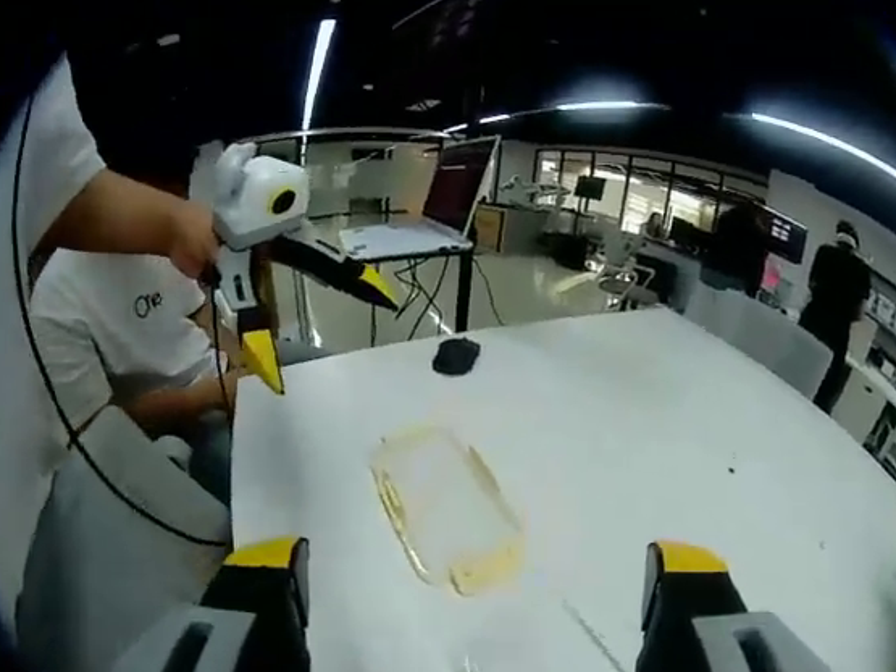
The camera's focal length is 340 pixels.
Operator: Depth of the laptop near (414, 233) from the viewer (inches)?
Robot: 29.8 in
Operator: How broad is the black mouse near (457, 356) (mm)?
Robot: 60 mm
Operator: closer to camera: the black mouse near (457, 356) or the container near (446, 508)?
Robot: the container
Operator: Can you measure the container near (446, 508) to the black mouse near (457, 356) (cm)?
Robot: 26.3 cm
